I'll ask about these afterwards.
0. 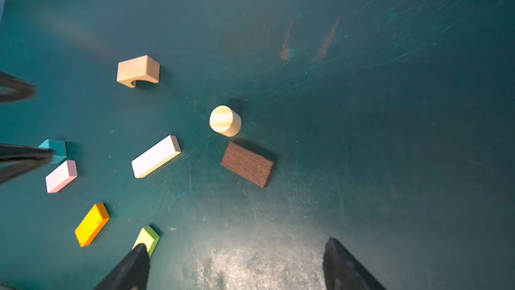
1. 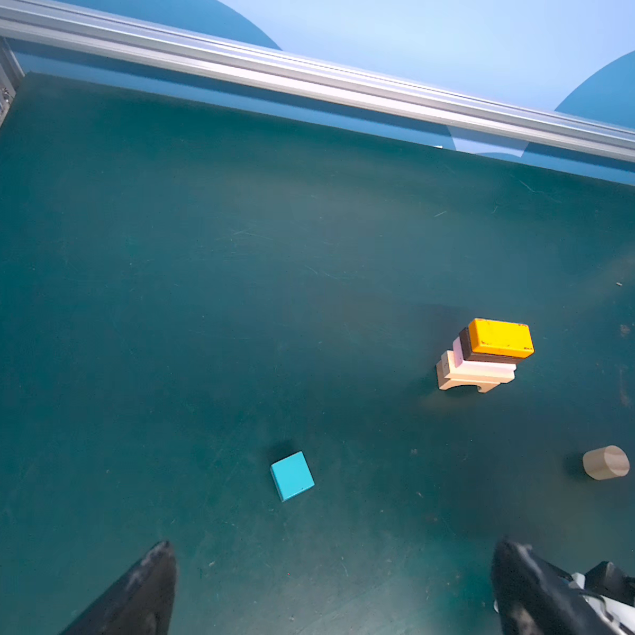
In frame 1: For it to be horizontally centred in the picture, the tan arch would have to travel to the left.
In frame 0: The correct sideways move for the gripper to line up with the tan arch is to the left.
